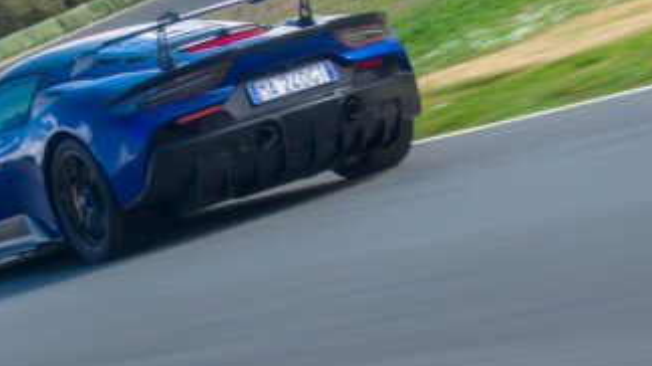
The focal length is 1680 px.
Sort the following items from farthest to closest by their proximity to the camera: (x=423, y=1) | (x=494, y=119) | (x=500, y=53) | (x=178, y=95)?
(x=423, y=1) > (x=500, y=53) > (x=494, y=119) > (x=178, y=95)

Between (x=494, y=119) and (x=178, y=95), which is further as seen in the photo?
(x=494, y=119)

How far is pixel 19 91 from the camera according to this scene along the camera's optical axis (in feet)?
29.7

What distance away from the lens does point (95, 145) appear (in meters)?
7.85

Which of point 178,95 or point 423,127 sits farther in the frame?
point 423,127

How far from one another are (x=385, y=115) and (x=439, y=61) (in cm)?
751

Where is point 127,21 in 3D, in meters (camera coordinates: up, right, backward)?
(4.41, -5.38, -45.27)

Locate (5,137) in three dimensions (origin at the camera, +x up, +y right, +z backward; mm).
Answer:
(239, -1707, -8833)

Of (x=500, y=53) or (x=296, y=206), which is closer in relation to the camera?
(x=296, y=206)

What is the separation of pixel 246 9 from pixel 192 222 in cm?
1989

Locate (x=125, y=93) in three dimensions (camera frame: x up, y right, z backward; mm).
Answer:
(416, -930, -7749)

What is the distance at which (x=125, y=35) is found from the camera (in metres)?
8.71

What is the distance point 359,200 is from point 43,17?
2068 inches

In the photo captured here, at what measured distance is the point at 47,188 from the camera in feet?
27.7

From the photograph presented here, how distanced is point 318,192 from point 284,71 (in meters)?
1.31

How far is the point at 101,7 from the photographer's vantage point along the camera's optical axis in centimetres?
5228

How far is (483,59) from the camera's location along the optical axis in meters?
14.5

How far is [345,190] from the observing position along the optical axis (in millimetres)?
8794

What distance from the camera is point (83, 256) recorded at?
8.55 m

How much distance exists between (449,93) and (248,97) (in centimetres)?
523

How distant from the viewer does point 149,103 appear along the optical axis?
25.2ft

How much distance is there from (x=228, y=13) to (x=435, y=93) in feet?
55.8

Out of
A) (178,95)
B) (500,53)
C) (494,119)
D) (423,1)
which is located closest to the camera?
(178,95)
